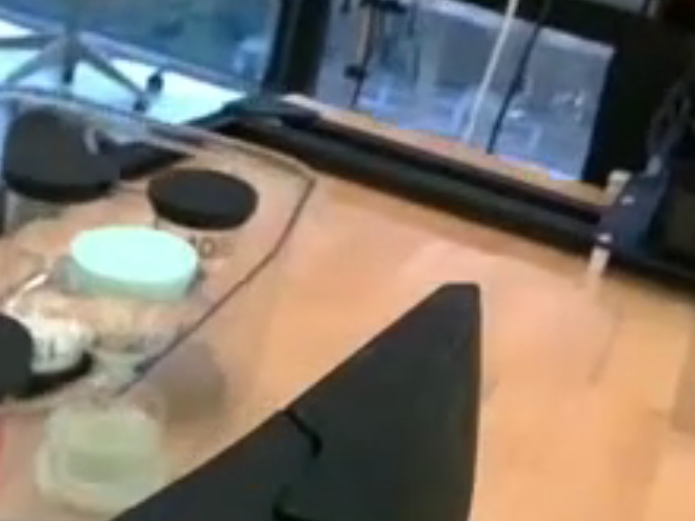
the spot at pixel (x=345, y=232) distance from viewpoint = 0.712 m
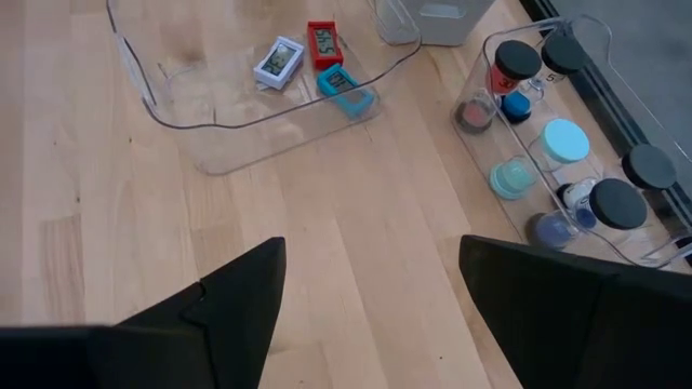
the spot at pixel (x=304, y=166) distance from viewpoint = 0.383 m
